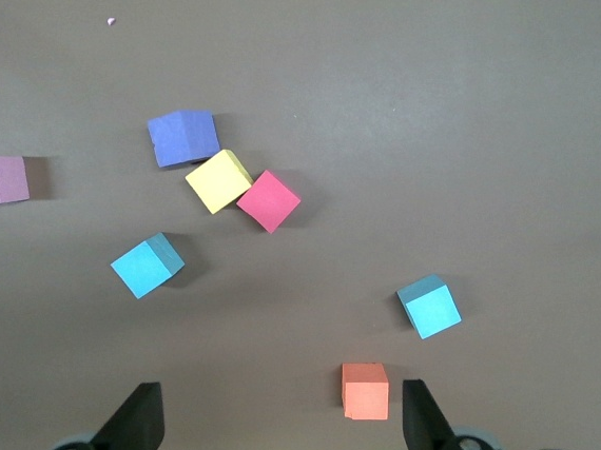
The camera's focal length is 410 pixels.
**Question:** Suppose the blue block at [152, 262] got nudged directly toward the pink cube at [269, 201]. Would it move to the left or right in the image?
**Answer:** right

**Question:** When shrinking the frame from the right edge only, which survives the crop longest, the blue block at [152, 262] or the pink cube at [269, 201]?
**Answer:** the blue block

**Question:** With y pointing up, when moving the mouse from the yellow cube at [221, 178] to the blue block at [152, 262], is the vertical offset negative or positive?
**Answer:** negative

